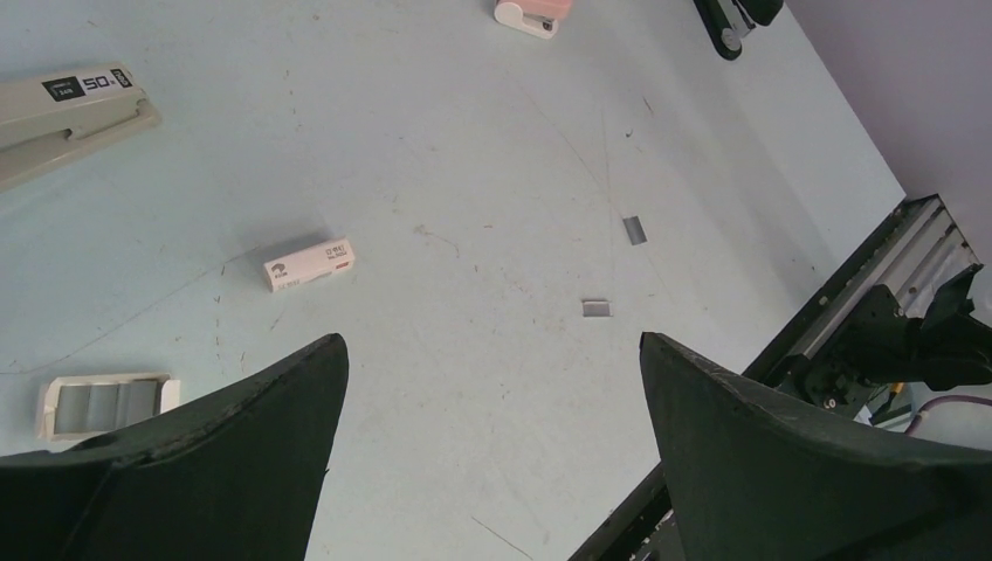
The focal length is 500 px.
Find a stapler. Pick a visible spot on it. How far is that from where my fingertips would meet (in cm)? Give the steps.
Where the fingertips would meet: at (493, 342), depth: about 14.9 cm
Stapler: at (70, 111), depth: about 27.9 cm
Ahead = object depth - fingertip depth = 27.9 - 14.9 = 13.0 cm
Right of the fingertips: about -23.8 cm
Down from the fingertips: about -11.4 cm
Total distance = sqrt(ahead^2 + right^2 + down^2) = sqrt(13.0^2 + (-23.8)^2 + (-11.4)^2) = 29.4 cm
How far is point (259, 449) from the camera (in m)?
0.093
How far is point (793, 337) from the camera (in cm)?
52.1
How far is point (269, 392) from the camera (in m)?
0.098
